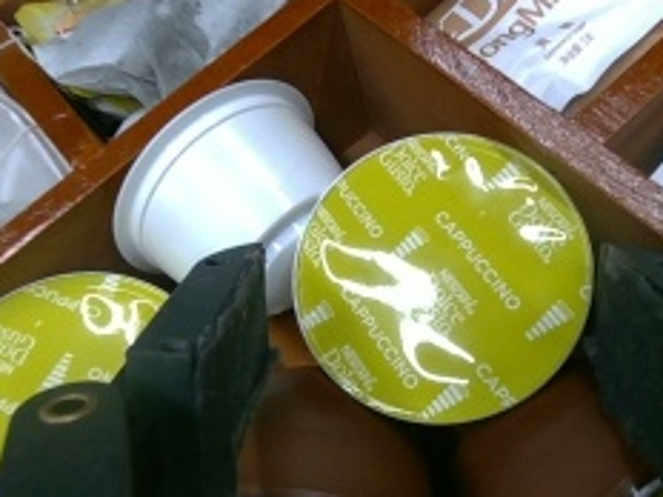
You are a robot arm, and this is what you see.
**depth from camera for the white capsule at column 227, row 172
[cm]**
12.0cm

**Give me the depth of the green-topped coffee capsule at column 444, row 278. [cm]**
10.8cm

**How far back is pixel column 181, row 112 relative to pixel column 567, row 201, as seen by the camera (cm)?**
2.0cm

